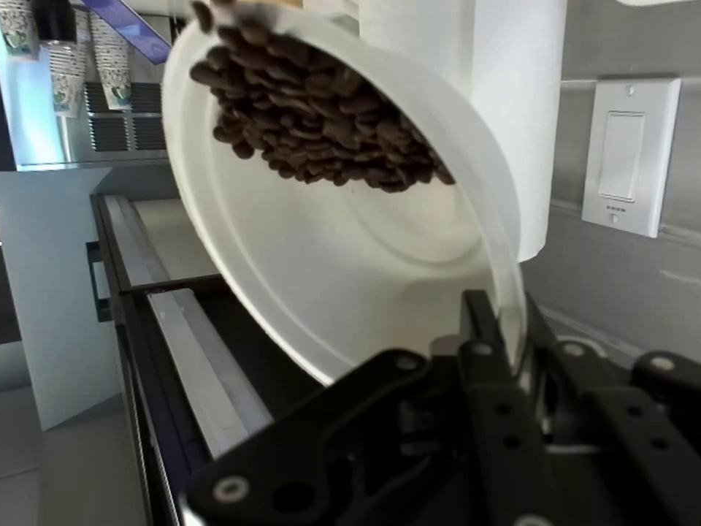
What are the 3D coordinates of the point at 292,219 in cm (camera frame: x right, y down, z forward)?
(-2.5, -1.9, 23.9)

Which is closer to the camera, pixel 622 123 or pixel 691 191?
pixel 691 191

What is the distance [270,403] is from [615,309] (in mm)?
477

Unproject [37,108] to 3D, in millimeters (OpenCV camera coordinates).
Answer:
(-875, -434, 1592)

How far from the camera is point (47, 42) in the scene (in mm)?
1359

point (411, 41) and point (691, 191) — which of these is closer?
point (411, 41)

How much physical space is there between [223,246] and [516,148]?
20.4 cm

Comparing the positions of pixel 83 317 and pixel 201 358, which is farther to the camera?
pixel 83 317

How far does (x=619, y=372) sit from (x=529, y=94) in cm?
24.7

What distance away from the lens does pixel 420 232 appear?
0.229m

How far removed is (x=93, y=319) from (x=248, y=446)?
2.337m

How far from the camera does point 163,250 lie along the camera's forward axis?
55.75 inches

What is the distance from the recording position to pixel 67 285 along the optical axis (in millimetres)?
2081

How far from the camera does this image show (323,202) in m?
0.241

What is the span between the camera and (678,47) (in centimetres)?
35.3

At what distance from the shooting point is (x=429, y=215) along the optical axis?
0.733 feet

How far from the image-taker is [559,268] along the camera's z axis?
488 millimetres

